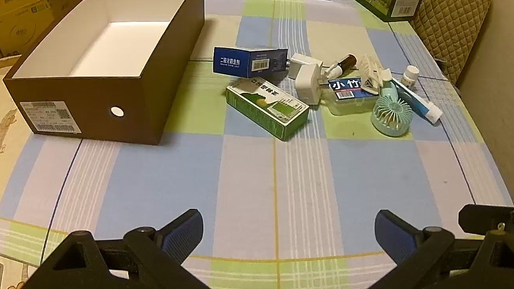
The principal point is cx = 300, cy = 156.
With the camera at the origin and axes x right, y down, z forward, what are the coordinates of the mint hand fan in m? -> 0.156, -0.036, 0.428
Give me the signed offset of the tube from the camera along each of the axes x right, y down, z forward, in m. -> 0.222, -0.064, 0.466
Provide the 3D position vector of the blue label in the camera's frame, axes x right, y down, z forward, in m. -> 0.088, -0.067, 0.447
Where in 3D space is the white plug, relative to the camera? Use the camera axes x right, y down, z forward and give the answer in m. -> 0.026, -0.091, 0.431
